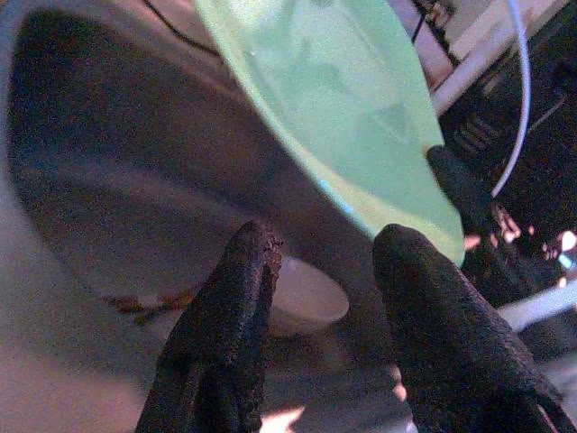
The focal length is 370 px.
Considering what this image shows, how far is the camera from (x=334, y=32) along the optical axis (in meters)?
0.205

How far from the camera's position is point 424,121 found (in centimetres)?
24.9

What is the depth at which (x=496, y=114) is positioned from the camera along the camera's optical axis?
539 millimetres

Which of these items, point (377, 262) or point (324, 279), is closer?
point (377, 262)

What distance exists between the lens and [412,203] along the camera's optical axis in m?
0.194

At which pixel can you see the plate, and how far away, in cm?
[334,117], 17.5 cm

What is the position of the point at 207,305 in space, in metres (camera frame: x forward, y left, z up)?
(0.070, 0.015, -0.016)

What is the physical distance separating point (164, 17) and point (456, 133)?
45.2 centimetres

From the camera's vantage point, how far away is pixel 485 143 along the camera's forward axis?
1.775 ft

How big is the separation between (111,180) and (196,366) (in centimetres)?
43.4

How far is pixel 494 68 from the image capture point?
0.543 metres

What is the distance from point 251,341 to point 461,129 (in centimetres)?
59.9

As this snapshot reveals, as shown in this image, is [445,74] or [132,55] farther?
[445,74]

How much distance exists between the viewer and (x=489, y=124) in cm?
54.3

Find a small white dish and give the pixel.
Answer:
[306,301]

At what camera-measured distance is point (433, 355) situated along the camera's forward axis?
6.6cm

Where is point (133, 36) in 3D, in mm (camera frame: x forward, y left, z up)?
(362, 154, 182)

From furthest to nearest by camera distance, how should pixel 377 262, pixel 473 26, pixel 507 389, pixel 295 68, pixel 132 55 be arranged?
pixel 473 26 → pixel 132 55 → pixel 295 68 → pixel 377 262 → pixel 507 389

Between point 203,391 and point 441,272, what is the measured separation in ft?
0.164
